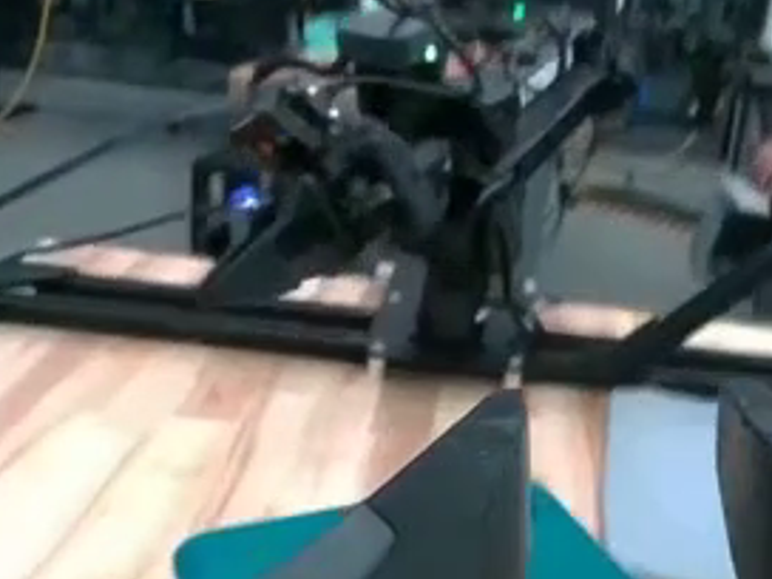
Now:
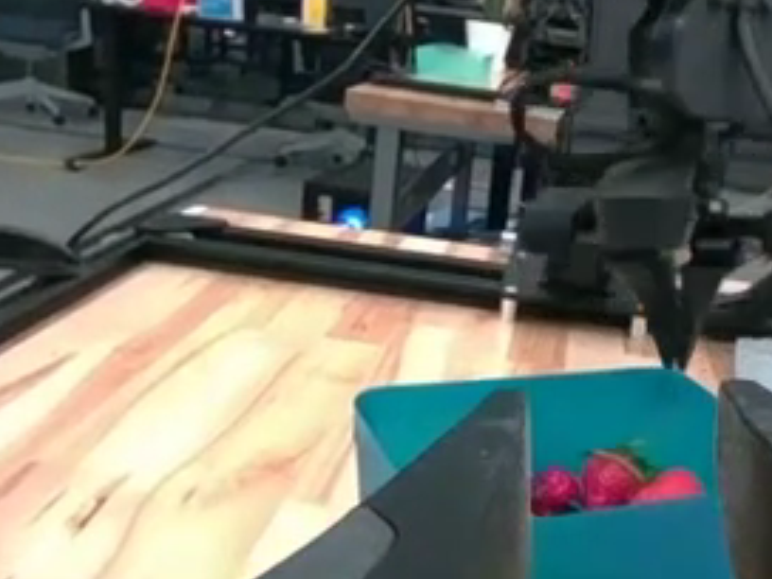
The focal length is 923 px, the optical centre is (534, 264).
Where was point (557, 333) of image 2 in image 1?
[428, 393]
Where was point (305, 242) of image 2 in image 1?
[158, 293]
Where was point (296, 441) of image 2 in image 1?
[127, 567]
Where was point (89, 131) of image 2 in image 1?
out of view
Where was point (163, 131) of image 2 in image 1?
[44, 95]
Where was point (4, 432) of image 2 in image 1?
out of view
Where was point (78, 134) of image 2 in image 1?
out of view
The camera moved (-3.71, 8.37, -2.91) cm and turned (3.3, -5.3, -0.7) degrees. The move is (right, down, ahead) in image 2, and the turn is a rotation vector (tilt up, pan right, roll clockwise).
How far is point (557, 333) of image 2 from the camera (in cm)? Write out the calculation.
Same point in image 1: (428, 393)
Lens distortion: small
With the camera's turn undone = (428, 393) rotated by (-3.3, 5.3, 0.7) degrees = (511, 446)
Shift in y = 446 - 333 = 113 px
Pixels from centre = 446 - 264 = 182 px
Depth = (focal length * move down - pixels from centre * move ahead) / shift = (923 * 8.37 - 182 * (-2.91)) / 113 = (7725.51 - (-529.62)) / 113 = 8255.13 / 113 = 73.1 cm
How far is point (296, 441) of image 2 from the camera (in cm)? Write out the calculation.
Same point in image 1: (127, 567)
Lens distortion: small
With the camera's turn undone = (127, 567) rotated by (-3.3, 5.3, 0.7) degrees = (214, 611)
Shift in y = 611 - 441 = 170 px
Pixels from centre = 611 - 264 = 347 px
Depth = (focal length * move down - pixels from centre * move ahead) / shift = (923 * 8.37 - 347 * (-2.91)) / 170 = (7725.51 - (-1009.77)) / 170 = 8735.28 / 170 = 51.4 cm
